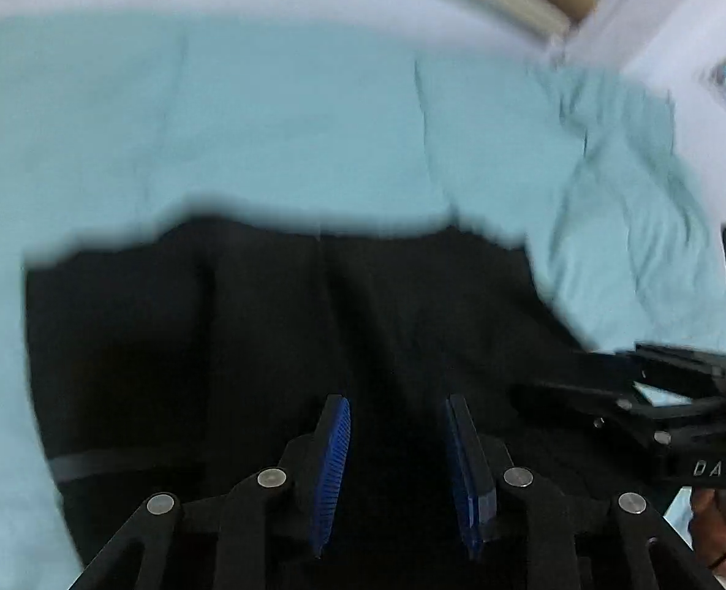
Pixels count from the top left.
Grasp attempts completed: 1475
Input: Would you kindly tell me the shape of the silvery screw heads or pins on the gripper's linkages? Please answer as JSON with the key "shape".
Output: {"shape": "round"}
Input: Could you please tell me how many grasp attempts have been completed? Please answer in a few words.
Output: 1475 grasp attempts
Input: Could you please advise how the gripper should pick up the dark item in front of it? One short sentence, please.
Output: Pinch a fold of the soft fabric gently between the fingers and lift it slowly.
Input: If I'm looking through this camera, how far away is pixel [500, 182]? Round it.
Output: 56 cm
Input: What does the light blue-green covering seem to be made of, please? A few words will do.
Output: Soft fabric
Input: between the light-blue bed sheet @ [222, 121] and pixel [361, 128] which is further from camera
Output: Pixel [361, 128]
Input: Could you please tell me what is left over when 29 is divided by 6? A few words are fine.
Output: A remainder of 5
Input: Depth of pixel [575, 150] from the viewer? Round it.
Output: 64 cm
